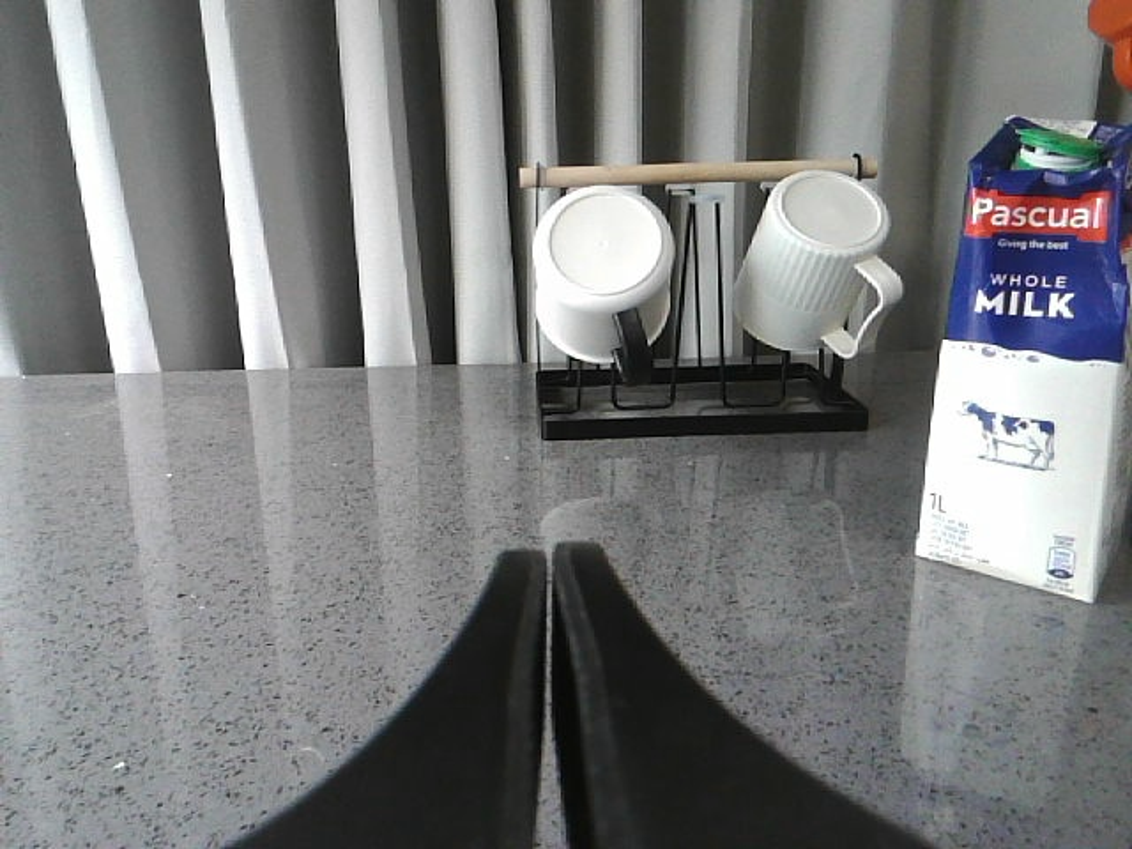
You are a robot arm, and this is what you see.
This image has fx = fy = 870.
(1) Which direction on screen, down or up, brings the carton near (1028, 469) to the cup?
Solution: Up.
(2) From what you can see, is the cup too wide to fit between fingers opened to 66 mm?
Solution: Yes.
(3) To get to the cup in this view, which way must the carton near (1028, 469) slide, left or right?
Solution: Left.
